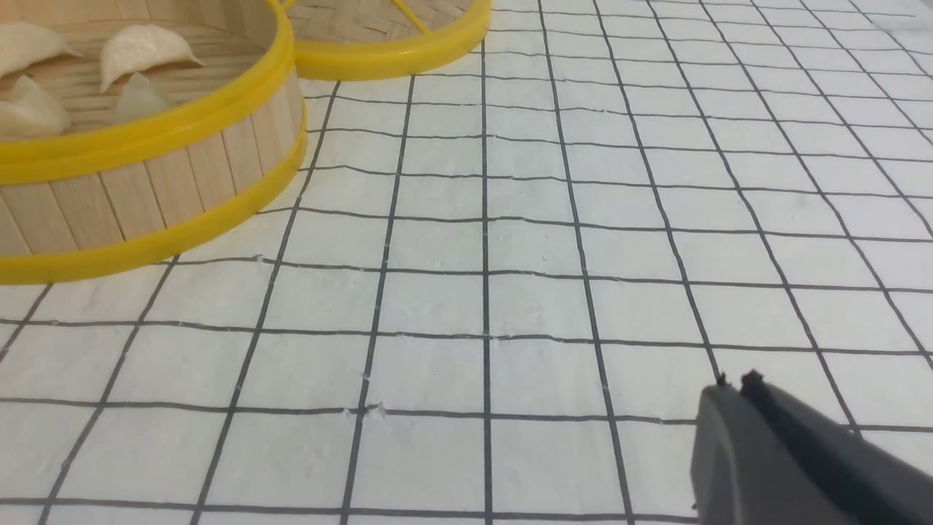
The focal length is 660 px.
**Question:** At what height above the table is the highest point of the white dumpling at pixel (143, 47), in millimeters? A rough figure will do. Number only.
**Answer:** 51

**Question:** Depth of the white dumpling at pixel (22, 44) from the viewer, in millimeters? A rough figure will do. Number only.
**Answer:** 353

